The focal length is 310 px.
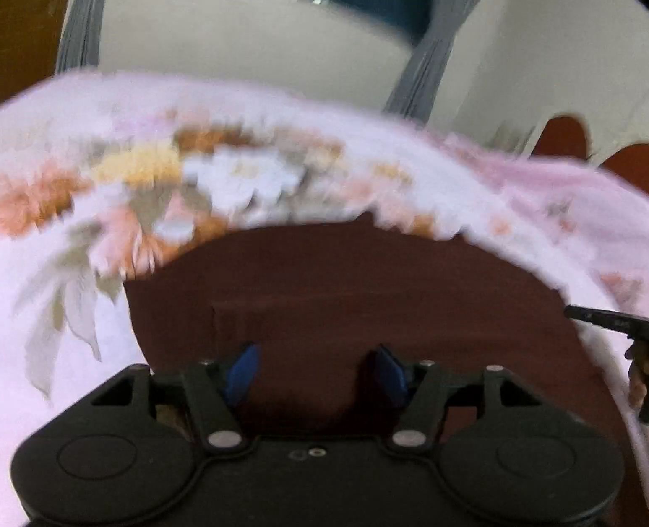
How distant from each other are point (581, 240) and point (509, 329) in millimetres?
614

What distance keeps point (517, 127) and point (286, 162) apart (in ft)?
5.284

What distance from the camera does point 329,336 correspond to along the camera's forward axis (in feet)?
0.573

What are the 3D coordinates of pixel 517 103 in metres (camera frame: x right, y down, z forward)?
(1.086, -0.910, 1.338)

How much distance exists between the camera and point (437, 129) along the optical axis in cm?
182.7

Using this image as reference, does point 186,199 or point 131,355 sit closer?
point 131,355

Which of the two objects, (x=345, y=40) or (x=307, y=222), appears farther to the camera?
(x=345, y=40)

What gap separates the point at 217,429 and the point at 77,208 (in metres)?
0.235

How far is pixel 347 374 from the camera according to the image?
0.159 metres

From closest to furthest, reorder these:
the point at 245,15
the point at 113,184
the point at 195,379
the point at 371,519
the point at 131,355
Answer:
the point at 371,519, the point at 195,379, the point at 131,355, the point at 113,184, the point at 245,15

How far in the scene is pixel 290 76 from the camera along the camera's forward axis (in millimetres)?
1439

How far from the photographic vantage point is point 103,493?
3.3 centimetres

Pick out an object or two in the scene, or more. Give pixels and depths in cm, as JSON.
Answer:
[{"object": "pale pink floral bedsheet", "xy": [53, 285], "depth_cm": 14.0}]

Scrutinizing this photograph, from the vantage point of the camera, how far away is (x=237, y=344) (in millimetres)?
154

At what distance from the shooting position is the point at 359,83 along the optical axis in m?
1.563

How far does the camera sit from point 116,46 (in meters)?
1.013

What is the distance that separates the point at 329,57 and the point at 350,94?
0.838ft

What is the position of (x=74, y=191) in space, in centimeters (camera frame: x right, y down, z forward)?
(-22.1, -6.7, 20.5)
